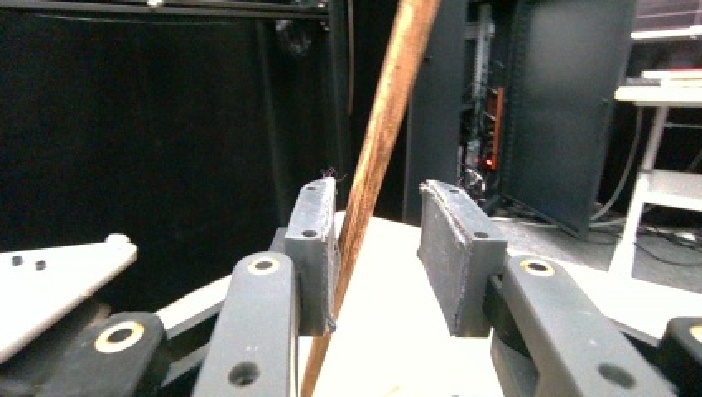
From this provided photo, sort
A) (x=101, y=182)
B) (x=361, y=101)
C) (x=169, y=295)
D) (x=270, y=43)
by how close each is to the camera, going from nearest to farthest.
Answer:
(x=101, y=182), (x=169, y=295), (x=270, y=43), (x=361, y=101)

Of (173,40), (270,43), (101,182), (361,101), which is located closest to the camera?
(101,182)

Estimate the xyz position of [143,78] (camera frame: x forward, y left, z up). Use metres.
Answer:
(0.901, 0.521, 0.304)

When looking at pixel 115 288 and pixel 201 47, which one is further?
pixel 201 47

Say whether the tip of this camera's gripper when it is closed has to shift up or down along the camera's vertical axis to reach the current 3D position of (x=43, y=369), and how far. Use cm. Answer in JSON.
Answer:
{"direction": "down", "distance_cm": 5.3}

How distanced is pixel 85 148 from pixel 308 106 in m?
0.772

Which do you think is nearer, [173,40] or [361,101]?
[173,40]

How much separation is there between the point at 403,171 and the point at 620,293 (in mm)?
1104

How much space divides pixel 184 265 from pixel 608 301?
1.034m

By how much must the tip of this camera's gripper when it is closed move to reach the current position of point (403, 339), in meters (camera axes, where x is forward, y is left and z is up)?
(0.274, -0.049, -0.146)

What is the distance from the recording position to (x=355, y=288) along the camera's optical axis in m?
0.476

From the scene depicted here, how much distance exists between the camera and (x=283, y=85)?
128.2 centimetres

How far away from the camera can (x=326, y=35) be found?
134.3 centimetres

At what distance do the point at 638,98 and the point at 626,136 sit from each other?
2.015 ft

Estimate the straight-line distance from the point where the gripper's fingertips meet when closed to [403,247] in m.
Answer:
0.465

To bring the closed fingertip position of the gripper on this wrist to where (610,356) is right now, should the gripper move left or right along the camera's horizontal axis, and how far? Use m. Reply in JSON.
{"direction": "right", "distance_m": 0.028}

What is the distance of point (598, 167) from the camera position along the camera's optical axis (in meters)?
1.398

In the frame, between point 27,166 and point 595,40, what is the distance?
176.3cm

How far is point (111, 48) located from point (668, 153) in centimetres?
205.1

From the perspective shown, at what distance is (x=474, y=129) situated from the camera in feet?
6.237

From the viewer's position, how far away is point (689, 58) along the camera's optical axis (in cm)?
136.3

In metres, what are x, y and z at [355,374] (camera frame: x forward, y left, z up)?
(0.349, -0.005, -0.172)

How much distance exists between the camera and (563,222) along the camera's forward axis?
161.5cm

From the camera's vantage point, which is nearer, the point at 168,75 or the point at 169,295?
the point at 168,75

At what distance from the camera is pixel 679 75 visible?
1150 mm

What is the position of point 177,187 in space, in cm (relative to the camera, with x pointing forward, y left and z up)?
(101.8, 48.8, 3.1)

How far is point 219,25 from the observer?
1042mm
